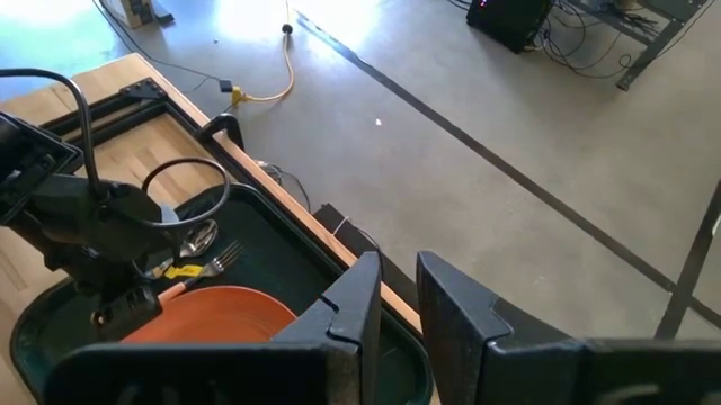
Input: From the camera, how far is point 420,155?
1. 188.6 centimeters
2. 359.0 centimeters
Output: 1. 188.6 centimeters
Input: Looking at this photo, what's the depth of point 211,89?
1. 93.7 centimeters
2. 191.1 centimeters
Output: 2. 191.1 centimeters
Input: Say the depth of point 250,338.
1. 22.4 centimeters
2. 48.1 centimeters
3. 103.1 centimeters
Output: 2. 48.1 centimeters
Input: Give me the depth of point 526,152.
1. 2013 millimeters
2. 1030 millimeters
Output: 1. 2013 millimeters
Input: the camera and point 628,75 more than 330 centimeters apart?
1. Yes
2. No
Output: 2. No
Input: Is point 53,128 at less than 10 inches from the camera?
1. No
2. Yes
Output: 1. No
